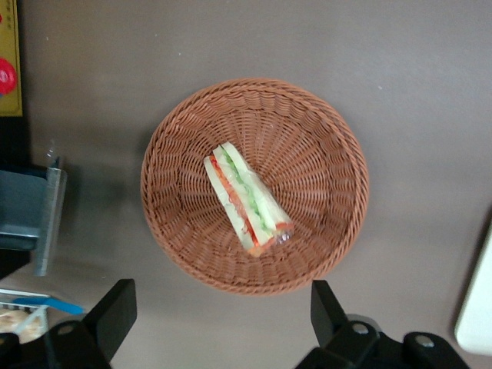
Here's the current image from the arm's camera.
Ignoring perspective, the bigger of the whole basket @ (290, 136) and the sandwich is the whole basket.
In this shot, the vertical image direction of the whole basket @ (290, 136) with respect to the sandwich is up.
